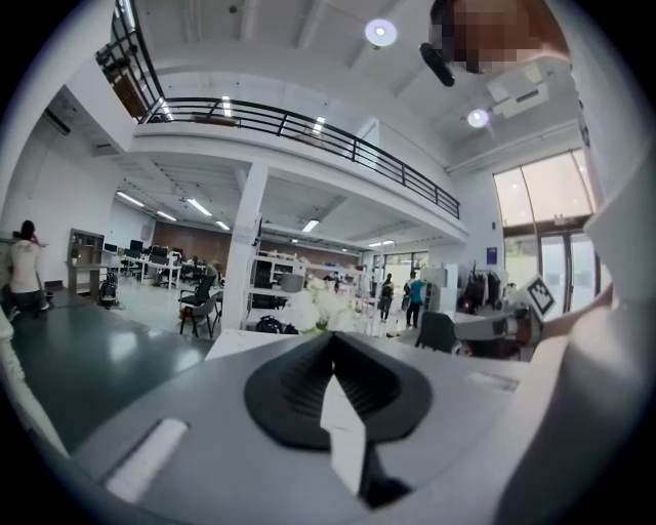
Tell me if the spot at 429,314 is farther away than the spot at 316,168. True or false?
=> False.
Tell me if the spot at 420,127 is farther away than the spot at 234,165. True or false?
=> True.
Tell me if the spot at 404,212 is farther away than the spot at 447,169. True or false?
=> False.
